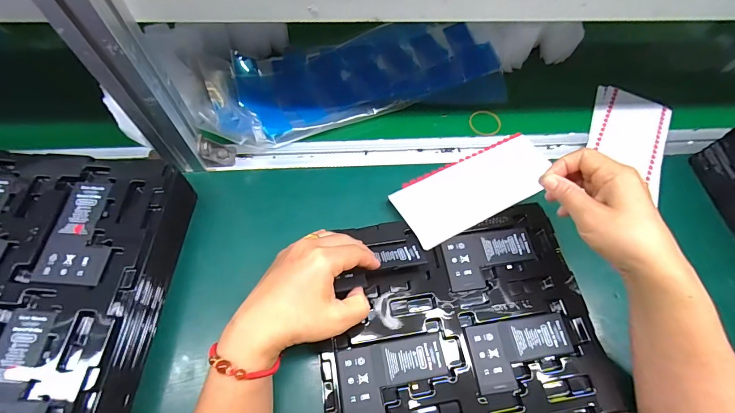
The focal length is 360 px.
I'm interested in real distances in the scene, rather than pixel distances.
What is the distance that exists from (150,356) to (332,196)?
0.823 feet

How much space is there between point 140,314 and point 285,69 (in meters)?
0.356

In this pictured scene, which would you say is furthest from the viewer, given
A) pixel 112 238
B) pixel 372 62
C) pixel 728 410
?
pixel 372 62

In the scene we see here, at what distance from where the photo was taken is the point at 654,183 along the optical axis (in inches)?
18.37

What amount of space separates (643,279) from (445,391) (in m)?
0.193

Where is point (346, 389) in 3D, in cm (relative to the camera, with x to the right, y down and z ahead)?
(-1.9, 17.0, 33.2)

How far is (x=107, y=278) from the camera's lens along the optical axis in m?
0.324

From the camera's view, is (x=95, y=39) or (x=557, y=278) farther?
(x=557, y=278)

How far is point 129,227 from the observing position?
1.124 feet

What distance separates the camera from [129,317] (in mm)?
321

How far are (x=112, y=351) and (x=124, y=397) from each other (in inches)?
2.03

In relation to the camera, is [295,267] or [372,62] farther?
[372,62]

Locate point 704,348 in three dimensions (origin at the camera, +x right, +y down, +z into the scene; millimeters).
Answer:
(258, 109, 274)

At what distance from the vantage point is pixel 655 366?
30.5 centimetres

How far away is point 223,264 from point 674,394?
1.447 ft

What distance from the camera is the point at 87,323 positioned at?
30.6cm

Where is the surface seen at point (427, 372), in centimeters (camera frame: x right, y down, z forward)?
(5.7, 15.9, 34.3)

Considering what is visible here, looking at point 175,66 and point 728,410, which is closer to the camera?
point 728,410

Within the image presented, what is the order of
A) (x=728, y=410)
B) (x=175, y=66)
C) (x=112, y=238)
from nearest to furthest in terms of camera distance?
(x=728, y=410) → (x=112, y=238) → (x=175, y=66)

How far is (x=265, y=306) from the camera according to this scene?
11.14 inches

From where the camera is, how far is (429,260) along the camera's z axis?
1.292 ft

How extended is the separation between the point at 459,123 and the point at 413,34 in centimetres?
16.5

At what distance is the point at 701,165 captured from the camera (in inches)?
18.59
